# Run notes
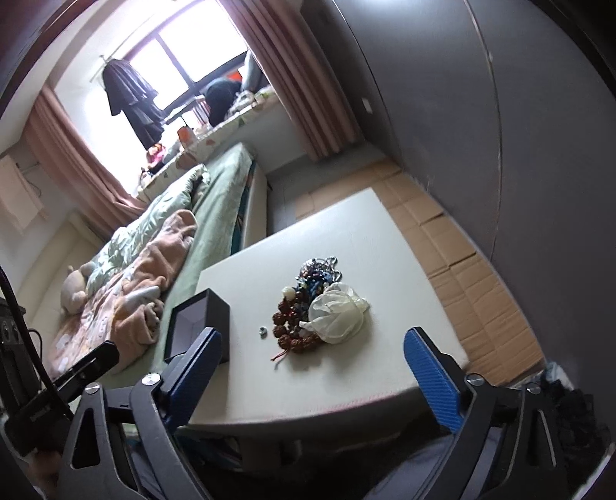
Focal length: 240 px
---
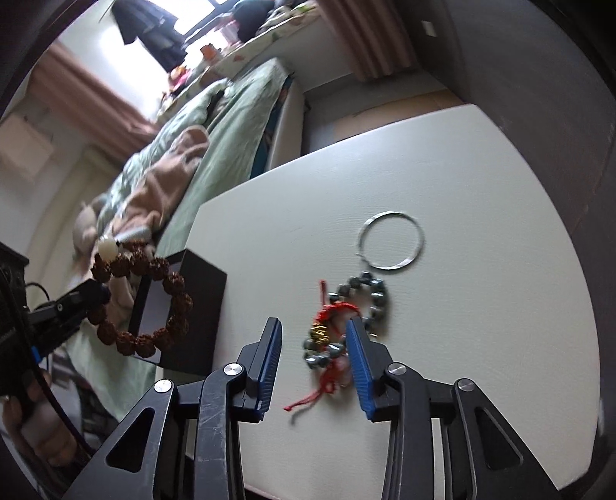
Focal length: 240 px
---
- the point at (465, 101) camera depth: 73.2 centimeters
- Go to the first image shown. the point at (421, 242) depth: 85.5 centimeters
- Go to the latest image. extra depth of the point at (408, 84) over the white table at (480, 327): 89.0 centimeters
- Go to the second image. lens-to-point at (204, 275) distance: 22.3 centimeters
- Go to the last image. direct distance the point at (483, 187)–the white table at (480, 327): 11.1 centimeters
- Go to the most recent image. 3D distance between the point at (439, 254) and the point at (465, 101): 114.2 centimeters
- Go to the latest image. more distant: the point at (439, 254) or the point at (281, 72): the point at (281, 72)
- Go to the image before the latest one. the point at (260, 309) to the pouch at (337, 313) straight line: 15.7 centimeters
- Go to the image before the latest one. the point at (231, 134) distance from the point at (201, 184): 78.4 centimeters
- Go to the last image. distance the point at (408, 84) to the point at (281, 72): 73.1 centimeters
